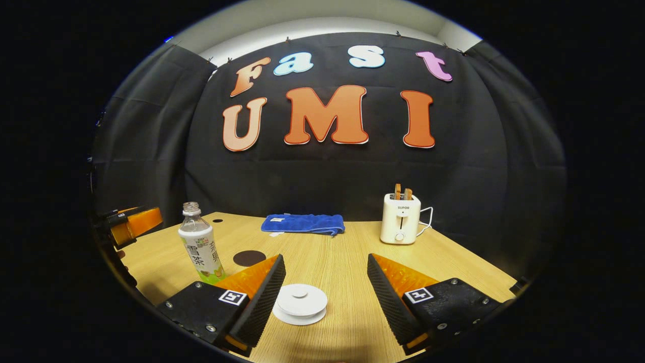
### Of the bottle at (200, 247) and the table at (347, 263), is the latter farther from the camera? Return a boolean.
true

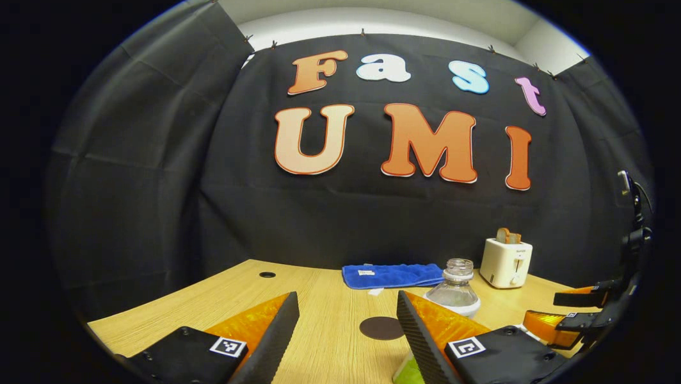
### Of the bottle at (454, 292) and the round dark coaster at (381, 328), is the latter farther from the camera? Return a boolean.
true

